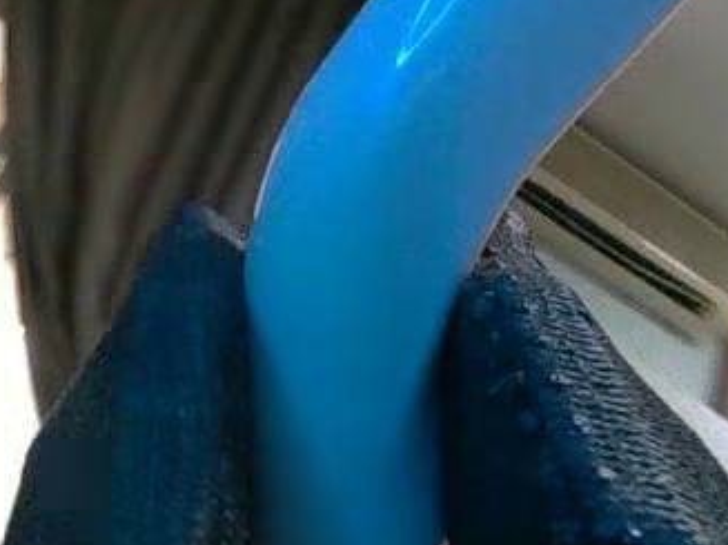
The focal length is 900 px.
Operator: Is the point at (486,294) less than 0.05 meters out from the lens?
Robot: no
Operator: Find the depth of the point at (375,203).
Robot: 0.08 meters
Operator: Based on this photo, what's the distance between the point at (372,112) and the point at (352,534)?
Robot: 0.04 meters
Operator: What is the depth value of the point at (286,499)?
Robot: 0.08 meters
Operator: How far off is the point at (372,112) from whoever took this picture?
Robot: 0.08 meters
